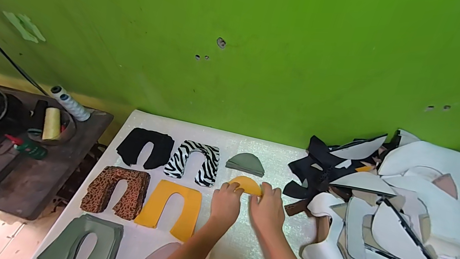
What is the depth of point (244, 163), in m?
0.598
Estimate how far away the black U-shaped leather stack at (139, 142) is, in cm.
63.7
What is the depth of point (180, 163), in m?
0.597
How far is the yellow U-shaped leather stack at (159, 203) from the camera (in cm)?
53.9
